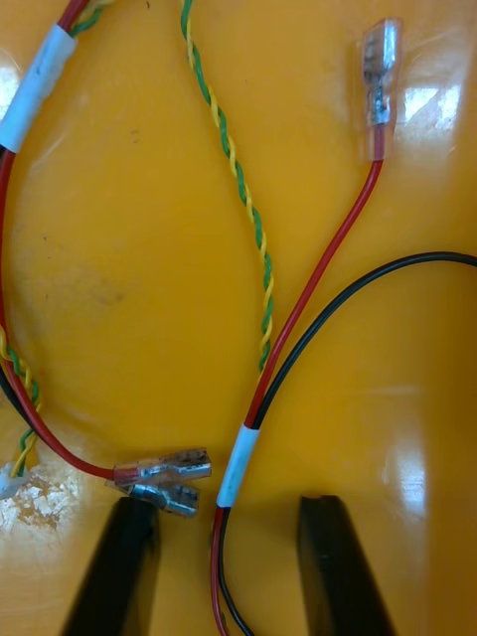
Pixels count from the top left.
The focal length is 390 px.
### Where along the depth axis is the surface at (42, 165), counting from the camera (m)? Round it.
0.08 meters

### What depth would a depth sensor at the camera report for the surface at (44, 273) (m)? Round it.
0.09 meters

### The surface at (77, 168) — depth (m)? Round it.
0.08 meters

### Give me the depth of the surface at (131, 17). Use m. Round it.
0.07 meters

